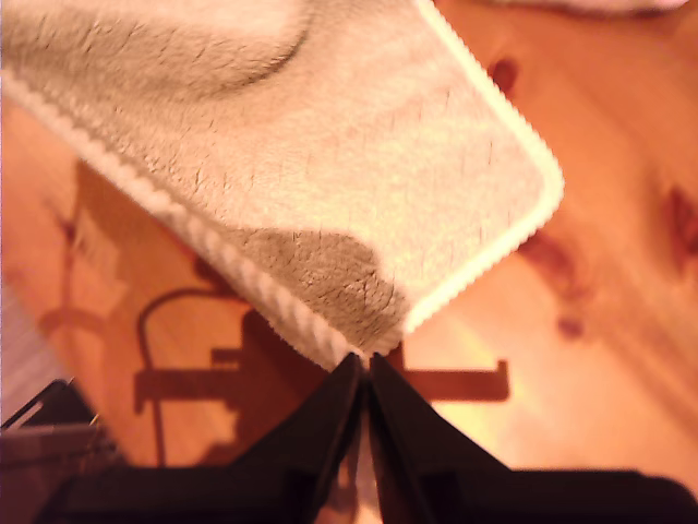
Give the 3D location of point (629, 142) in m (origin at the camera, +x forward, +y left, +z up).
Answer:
(0.267, -0.146, 0.064)

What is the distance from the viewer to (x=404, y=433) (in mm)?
89

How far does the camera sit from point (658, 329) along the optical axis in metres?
0.250

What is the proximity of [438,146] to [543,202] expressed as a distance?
2.16 inches

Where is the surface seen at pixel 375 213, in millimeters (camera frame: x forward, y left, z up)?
(217, -9, 21)

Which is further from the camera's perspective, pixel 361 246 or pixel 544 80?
pixel 544 80

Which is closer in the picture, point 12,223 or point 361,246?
point 361,246

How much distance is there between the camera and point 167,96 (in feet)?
0.741

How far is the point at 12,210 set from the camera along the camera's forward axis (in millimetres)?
280

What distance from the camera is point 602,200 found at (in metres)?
0.261

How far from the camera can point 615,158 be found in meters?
0.265

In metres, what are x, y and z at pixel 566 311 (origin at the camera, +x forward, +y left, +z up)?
(0.253, -0.107, -0.025)

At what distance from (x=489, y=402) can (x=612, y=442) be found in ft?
0.198

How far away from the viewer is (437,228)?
0.218m

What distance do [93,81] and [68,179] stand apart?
0.278 feet

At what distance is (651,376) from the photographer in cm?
24.6

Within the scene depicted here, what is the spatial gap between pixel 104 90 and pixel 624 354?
0.274 meters

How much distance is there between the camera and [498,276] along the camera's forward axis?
25.7 centimetres

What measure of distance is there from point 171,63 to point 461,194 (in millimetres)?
144

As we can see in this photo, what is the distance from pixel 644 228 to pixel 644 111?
6.6 cm
